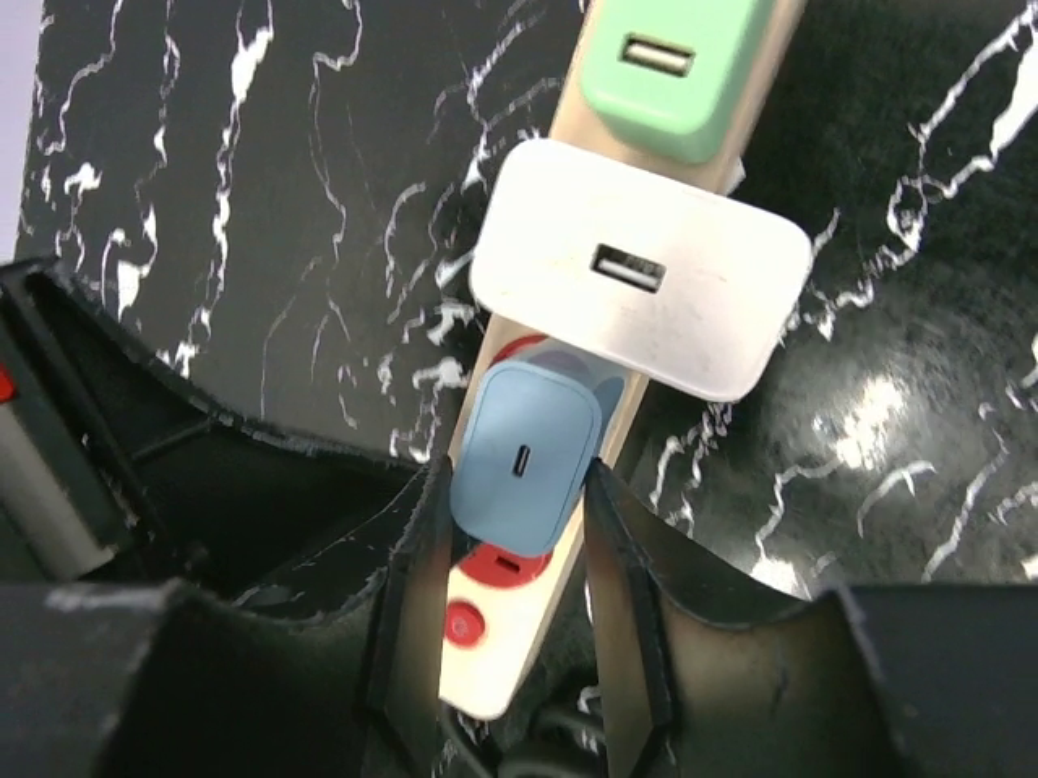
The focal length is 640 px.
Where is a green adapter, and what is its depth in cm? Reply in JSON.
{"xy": [669, 64], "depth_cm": 10.9}
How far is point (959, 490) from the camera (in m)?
0.17
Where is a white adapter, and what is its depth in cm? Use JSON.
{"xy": [672, 279], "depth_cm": 10.4}
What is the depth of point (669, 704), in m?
0.06
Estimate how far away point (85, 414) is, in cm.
10.3
